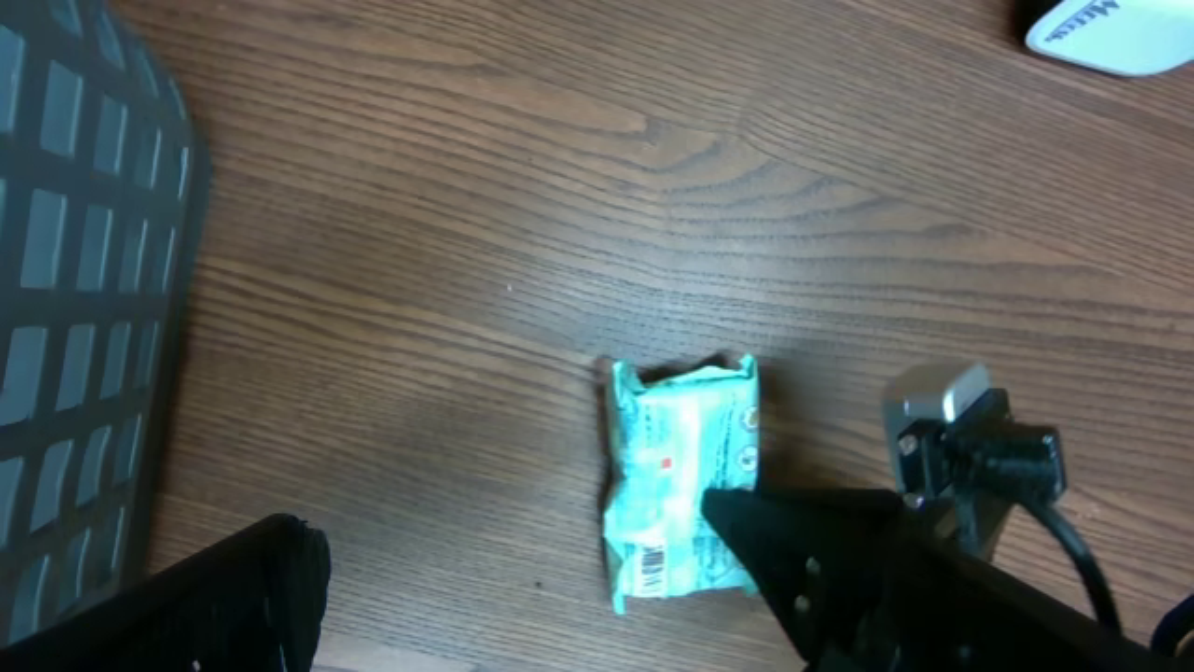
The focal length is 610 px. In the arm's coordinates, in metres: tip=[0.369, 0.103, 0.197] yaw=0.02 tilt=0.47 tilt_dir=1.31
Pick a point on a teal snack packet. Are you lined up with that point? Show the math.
Teal snack packet: at (681, 419)
Spot straight below the gripper: (539, 405)
Offset right in the image: about 0.063 m
Offset up in the image: about -0.002 m
Image right, in the arm's axes = (cos(yaw), sin(yaw)) = (cos(0.02), sin(0.02)) = (1.000, 0.020)
Image up, in the arm's axes = (-sin(yaw), cos(yaw)) = (-0.020, 1.000)
Move = offset right * image right + offset up * image up = 0.063 * (1.000, 0.020) + (-0.002) * (-0.020, 1.000) = (0.063, -0.001) m
New position = tip + move = (0.369, 0.103) + (0.063, -0.001) = (0.432, 0.102) m
Distance to move = sqrt(0.063^2 + (-0.001)^2) = 0.063 m
Lined up (within 0.02 m)? 0.063 >= 0.02, so no
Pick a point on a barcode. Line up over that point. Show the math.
Barcode: at (653, 553)
Spot straight below the gripper: (539, 405)
Offset right in the image: about 0.054 m
Offset up in the image: about -0.069 m
Image right, in the arm's axes = (cos(yaw), sin(yaw)) = (cos(0.02), sin(0.02)) = (1.000, 0.020)
Image up, in the arm's axes = (-sin(yaw), cos(yaw)) = (-0.020, 1.000)
Move = offset right * image right + offset up * image up = 0.054 * (1.000, 0.020) + (-0.069) * (-0.020, 1.000) = (0.055, -0.068) m
New position = tip + move = (0.369, 0.103) + (0.055, -0.068) = (0.424, 0.035) m
Distance to move = sqrt(0.055^2 + (-0.068)^2) = 0.087 m
Lined up already (within 0.02 m)? 0.087 >= 0.02, so no
